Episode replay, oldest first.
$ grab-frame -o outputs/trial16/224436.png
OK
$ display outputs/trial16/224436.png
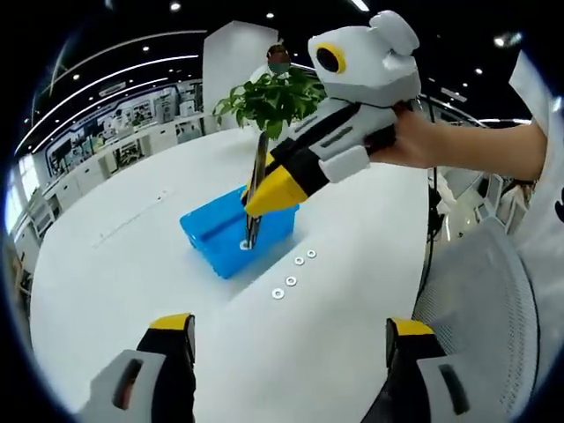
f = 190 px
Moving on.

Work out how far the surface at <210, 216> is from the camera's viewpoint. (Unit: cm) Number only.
30.5
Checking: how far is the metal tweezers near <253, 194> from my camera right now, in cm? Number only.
13.9
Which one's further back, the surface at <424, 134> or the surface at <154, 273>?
surface at <154, 273>
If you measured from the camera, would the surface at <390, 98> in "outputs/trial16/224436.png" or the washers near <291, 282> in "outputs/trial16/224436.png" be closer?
surface at <390, 98> in "outputs/trial16/224436.png"
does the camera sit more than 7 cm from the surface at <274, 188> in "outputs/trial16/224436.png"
Yes
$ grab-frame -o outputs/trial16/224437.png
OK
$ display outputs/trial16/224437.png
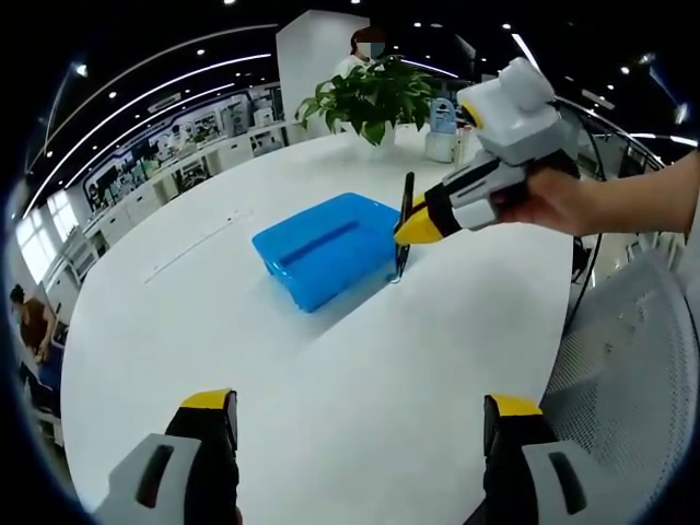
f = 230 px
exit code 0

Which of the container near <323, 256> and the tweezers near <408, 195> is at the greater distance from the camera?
container
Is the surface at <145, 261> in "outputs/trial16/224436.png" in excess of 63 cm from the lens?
No
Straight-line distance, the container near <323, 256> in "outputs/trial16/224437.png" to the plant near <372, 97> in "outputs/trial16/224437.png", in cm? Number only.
41.4
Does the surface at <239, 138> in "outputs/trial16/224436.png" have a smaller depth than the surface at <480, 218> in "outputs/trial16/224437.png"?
No
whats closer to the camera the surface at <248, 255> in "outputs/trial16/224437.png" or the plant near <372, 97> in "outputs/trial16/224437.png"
surface at <248, 255> in "outputs/trial16/224437.png"
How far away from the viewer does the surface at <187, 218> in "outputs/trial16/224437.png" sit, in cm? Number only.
47.9
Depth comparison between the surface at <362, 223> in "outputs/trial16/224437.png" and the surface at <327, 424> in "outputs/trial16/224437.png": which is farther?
surface at <362, 223> in "outputs/trial16/224437.png"
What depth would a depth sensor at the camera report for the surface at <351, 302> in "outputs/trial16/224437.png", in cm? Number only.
25.9
